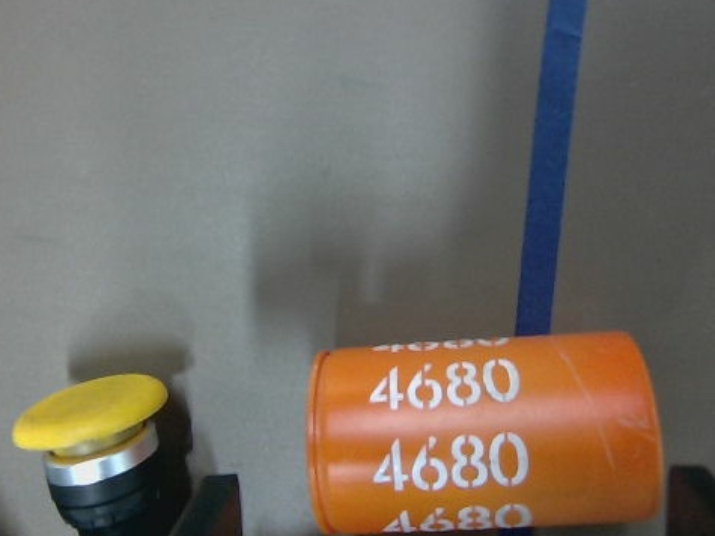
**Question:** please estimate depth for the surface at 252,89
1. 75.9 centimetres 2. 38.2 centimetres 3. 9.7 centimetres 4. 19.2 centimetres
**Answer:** 4

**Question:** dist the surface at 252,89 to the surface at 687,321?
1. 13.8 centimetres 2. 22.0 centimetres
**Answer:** 1

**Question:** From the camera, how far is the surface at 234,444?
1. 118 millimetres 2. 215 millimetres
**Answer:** 2

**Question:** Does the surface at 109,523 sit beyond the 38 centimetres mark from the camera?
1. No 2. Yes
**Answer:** 1

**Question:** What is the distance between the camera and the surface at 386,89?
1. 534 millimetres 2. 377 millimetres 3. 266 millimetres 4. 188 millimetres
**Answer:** 4

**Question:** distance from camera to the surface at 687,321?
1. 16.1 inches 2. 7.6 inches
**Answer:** 2

